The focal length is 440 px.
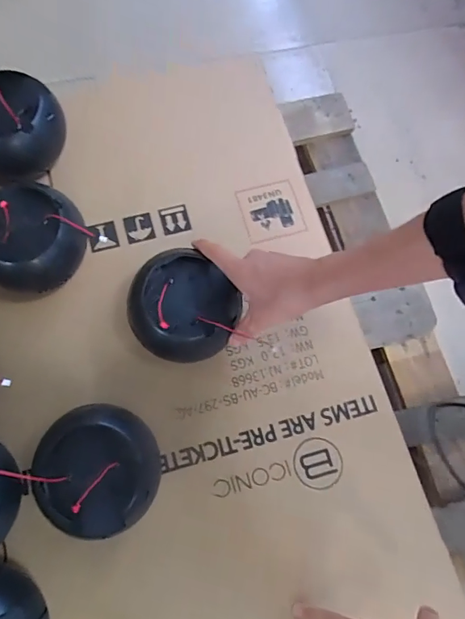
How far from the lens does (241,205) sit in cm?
60.8

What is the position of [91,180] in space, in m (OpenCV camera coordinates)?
(-0.226, -0.205, 0.668)

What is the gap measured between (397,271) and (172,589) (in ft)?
1.381

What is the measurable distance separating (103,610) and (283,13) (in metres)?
1.226

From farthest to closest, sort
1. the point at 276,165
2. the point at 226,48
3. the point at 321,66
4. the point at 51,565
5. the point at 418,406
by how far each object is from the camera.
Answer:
the point at 226,48 > the point at 321,66 > the point at 418,406 > the point at 276,165 > the point at 51,565

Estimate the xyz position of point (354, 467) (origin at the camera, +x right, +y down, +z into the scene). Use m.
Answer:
(0.142, 0.189, 0.546)

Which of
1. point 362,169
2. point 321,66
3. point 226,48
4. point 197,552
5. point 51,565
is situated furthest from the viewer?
point 226,48

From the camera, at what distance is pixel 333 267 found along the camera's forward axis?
392 mm

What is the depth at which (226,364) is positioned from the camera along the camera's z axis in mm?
550

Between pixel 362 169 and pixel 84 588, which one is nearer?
pixel 84 588

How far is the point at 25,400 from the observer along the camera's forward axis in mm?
507

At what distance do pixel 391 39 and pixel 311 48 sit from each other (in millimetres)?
171

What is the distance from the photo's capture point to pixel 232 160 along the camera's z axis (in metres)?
0.618

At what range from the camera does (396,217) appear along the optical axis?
36.28 inches

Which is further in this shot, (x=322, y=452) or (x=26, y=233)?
(x=322, y=452)

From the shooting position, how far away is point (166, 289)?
48.7 cm

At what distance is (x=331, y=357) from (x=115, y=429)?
289mm

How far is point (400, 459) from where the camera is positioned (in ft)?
1.796

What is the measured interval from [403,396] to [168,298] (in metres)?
0.426

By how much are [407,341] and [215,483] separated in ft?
1.292

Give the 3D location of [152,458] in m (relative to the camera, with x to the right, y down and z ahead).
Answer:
(-0.085, 0.156, 0.449)

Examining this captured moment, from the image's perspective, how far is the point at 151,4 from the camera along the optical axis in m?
1.014

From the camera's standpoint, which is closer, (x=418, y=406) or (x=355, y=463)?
(x=355, y=463)
